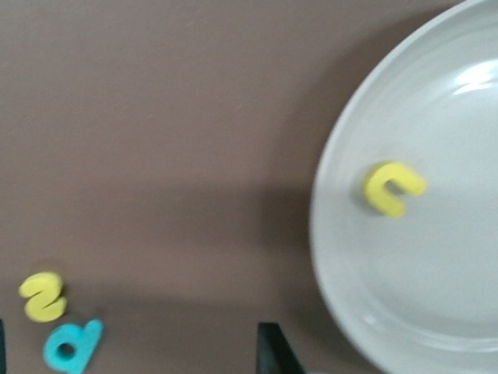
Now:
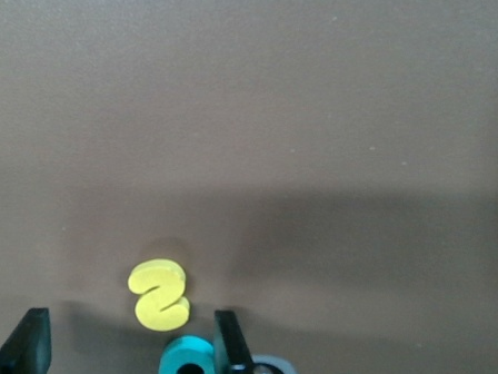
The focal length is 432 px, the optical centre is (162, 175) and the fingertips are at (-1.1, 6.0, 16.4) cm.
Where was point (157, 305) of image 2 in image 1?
[40, 304]
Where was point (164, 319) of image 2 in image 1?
[45, 314]
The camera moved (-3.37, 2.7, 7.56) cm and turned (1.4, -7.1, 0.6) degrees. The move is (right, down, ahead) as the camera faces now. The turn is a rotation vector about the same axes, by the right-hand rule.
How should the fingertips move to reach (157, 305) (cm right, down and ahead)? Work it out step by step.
In image 1: (40, 304)
Lens distortion: small
Corrected for the turn = (40, 304) rotated by (-1.4, 7.1, -0.6) degrees = (97, 313)
Disparity in x = 97 - 157 = -60 px
Pixels from centre = 97 - 162 = -65 px
Depth = (focal length * move right - pixels from centre * move ahead) / disparity = (432 * (-3.37) - (-65) * 7.56) / (-60) = (-1455.84 - (-491.4)) / (-60) = -964.44 / (-60) = 16.1 cm
Right of the camera = (x - centre x) * depth / focal length = (157 - 162) * 16.1 / 432 = -0.2 cm
Down from the camera = (y - centre y) * depth / focal length = (305 - 175) * 16.1 / 432 = 4.8 cm
From the fingertips = (right, down, depth) - fingertips = (-0.2, 4.8, 16.1) - (-1.1, 6.0, 16.4) = (0.9, -1.2, -0.3) cm
Between the fingers? maybe
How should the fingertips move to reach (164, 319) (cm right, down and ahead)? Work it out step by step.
In image 1: (45, 314)
Lens distortion: small
Corrected for the turn = (45, 314) rotated by (-1.4, 7.1, -0.6) degrees = (102, 323)
Disparity in x = 102 - 164 = -62 px
Pixels from centre = 102 - 162 = -60 px
Depth = (focal length * move right - pixels from centre * move ahead) / disparity = (432 * (-3.37) - (-60) * 7.56) / (-62) = (-1455.84 - (-453.6)) / (-62) = -1002.24 / (-62) = 16.2 cm
Right of the camera = (x - centre x) * depth / focal length = (164 - 162) * 16.2 / 432 = 0.1 cm
Down from the camera = (y - centre y) * depth / focal length = (319 - 175) * 16.2 / 432 = 5.4 cm
From the fingertips = (right, down, depth) - fingertips = (0.1, 5.4, 16.2) - (-1.1, 6.0, 16.4) = (1.2, -0.6, -0.2) cm
Between the fingers? yes
